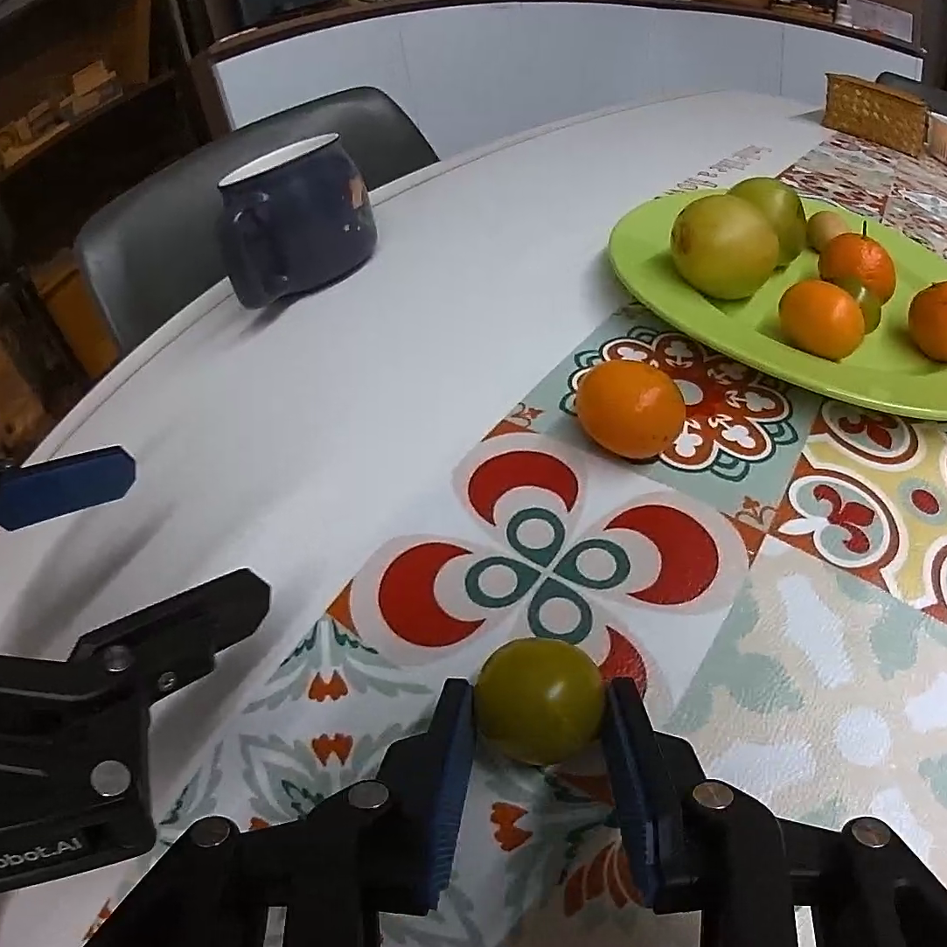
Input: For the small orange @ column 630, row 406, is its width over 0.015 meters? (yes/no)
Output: yes
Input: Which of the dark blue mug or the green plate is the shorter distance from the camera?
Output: The green plate.
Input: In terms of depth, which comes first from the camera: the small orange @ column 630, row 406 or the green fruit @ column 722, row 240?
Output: The small orange.
